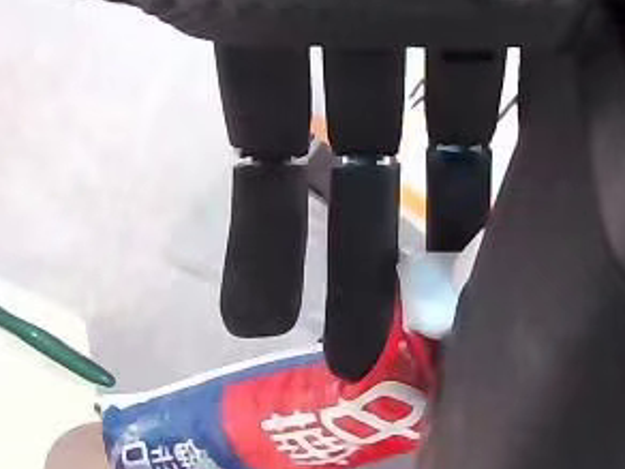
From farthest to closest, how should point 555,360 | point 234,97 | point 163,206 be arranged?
1. point 163,206
2. point 234,97
3. point 555,360

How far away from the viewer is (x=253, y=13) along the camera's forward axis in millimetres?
66

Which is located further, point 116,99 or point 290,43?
point 116,99

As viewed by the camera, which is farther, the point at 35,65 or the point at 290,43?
the point at 35,65

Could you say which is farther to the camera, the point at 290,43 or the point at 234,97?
the point at 234,97

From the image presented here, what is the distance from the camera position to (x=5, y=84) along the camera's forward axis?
0.464 m

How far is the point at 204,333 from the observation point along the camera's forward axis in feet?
2.006

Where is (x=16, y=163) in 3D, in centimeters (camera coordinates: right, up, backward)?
(-19.7, 5.1, -49.1)

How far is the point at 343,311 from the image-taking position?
0.134 metres

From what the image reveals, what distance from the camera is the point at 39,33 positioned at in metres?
0.454

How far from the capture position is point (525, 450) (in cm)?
7.4

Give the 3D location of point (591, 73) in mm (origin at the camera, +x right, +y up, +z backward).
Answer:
(26, 15, -55)

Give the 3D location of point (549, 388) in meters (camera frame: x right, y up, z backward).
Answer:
(0.025, -0.017, -0.068)

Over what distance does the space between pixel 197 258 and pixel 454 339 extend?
1.629 ft

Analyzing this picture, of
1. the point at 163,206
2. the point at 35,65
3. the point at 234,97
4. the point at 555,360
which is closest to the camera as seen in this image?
the point at 555,360

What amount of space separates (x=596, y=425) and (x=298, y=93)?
0.287 ft

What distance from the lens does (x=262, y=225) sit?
146 millimetres

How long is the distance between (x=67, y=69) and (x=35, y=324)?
0.195m

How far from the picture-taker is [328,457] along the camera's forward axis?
14.4 cm

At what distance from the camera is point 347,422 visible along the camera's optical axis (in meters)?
0.139

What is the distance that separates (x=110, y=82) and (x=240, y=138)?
1.225 ft

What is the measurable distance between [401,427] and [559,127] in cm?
9.0

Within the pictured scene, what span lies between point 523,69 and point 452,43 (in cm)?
1.2
